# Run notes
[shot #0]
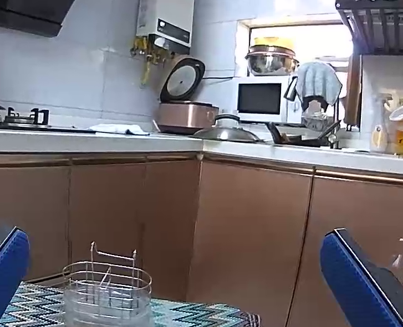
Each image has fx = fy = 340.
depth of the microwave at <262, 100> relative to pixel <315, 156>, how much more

Roughly 0.66 m

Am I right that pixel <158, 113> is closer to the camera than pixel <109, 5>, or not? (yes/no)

No

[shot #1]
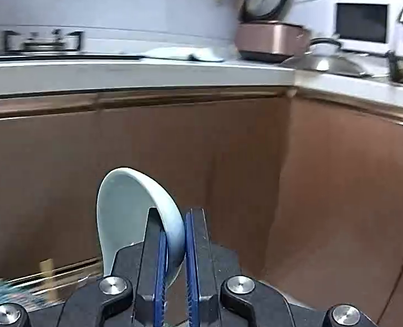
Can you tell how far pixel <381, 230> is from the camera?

Roughly 0.82 m

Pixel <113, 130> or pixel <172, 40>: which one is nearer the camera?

Pixel <113, 130>

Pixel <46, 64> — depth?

Roughly 0.46 m

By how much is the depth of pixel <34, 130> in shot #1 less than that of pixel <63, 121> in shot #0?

0.95 m

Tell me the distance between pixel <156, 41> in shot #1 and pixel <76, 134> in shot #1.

Roughly 0.82 m

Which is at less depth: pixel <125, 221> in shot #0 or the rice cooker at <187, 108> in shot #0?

Pixel <125, 221> in shot #0

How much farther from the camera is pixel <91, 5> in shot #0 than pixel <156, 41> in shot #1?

0.20 m

